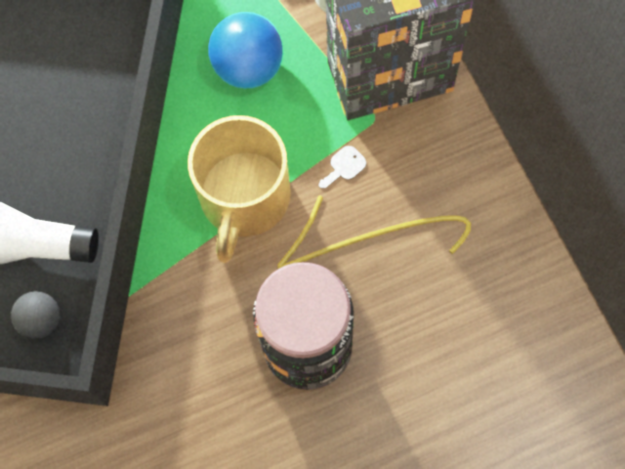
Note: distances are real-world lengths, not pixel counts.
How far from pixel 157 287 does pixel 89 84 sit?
0.679ft

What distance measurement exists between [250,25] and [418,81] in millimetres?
155

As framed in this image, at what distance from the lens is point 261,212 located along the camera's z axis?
89.1cm

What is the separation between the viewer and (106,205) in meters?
0.948

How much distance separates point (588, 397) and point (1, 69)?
604 millimetres

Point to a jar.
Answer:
(305, 325)

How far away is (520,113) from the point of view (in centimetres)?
142.3

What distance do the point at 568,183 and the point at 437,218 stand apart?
47.6 cm

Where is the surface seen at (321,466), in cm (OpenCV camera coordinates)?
(0.8, 19.1, 87.6)

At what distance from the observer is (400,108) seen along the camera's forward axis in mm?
975

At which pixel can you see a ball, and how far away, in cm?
[35,315], 87.9 cm

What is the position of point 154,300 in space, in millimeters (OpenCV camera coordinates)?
(-137, 57, 924)

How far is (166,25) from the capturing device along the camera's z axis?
0.953m

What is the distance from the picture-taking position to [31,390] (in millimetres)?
860

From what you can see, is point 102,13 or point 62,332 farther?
point 102,13

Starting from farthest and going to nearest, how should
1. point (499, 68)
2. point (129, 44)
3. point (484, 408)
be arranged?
point (499, 68) > point (129, 44) > point (484, 408)

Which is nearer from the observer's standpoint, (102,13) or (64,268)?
(64,268)

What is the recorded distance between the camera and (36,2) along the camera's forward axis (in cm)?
101.4

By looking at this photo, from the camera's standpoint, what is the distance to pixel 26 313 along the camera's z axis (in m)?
0.878
